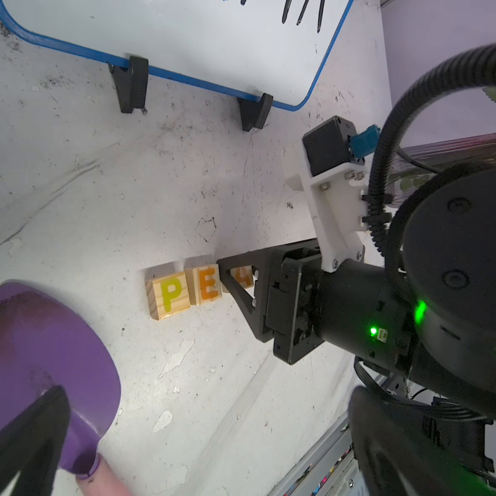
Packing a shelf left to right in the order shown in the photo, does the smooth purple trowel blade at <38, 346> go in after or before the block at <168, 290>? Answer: Before
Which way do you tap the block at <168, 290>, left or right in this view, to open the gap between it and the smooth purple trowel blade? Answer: Right
